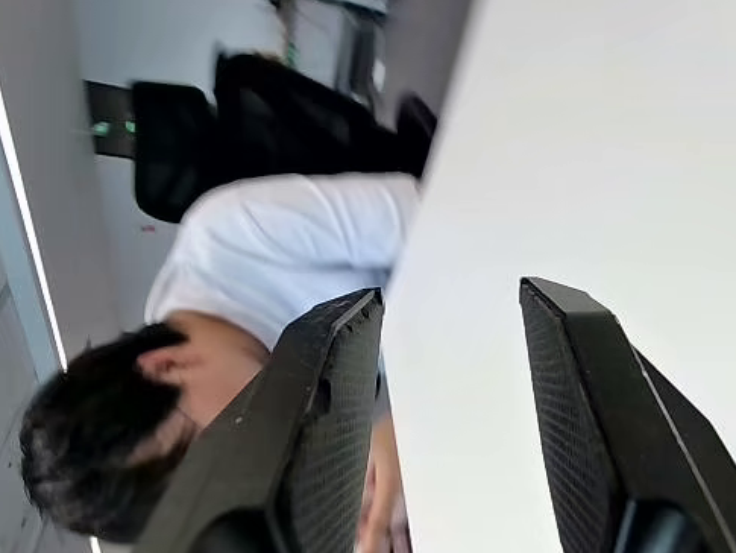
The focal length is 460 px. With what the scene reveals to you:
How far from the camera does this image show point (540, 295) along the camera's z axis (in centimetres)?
7.9

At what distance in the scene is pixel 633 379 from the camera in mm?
58

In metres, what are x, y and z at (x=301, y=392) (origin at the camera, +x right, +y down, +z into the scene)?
(-0.009, 0.015, 0.063)

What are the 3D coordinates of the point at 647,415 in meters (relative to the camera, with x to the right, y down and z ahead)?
(0.036, 0.018, 0.055)

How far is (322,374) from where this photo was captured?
66 mm

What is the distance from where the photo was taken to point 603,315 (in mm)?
68

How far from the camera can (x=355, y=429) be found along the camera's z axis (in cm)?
7.8

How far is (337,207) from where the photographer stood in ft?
1.969

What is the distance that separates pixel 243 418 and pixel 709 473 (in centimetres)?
5.8

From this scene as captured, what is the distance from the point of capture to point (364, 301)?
8.7 centimetres

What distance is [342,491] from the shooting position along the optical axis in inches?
2.78

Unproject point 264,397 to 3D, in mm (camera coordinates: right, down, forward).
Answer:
(-14, 16, 63)

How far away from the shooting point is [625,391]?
2.26 inches
